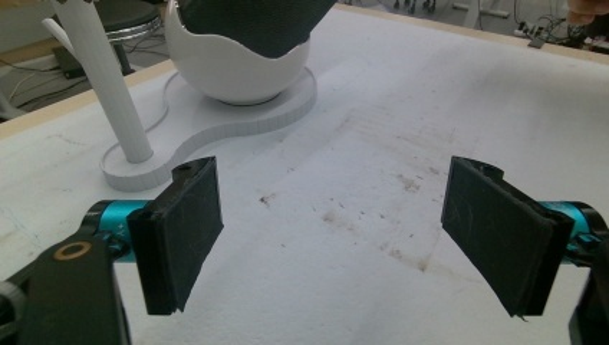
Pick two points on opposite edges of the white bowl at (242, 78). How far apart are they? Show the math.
True size ~ 11.7 cm
Opposite edges: (166, 41), (294, 79)
Size in the image = sqrt((294 - 166)**2 + (79 - 41)**2) = 134 px
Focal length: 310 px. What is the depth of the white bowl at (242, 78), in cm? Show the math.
Depth = focal length * true size / size in the image = 310 * 11.7 / 134 = 27.1 cm
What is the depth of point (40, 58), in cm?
195.0
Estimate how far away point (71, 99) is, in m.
0.375
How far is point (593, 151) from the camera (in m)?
0.291
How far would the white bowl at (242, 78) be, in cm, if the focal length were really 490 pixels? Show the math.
Depth = focal length * true size / size in the image = 490 * 11.7 / 134 = 42.8 cm
